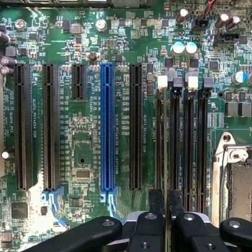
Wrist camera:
Question: In this picture, how far from the camera is the motherboard at (85, 155)? Measure in millimeters. Tell me briefly.
Answer: It's 200 millimetres away.

Question: Less than 340 millimetres between the lens and the spot at pixel (98, 208)? (Y/N)
Answer: Y

Question: What distance separates the spot at pixel (234, 195) from the camera? Measure in millimeters. Tell me briefly.
Answer: Close to 194 millimetres.

Question: Report the depth value at the spot at pixel (101, 173). Measure in millimeters. Tell me briefly.
Answer: About 193 millimetres from the camera.

Question: What distance is the spot at pixel (51, 111) from the camera at? Measure in millimeters. Tell me briefly.
Answer: The depth is 191 millimetres.

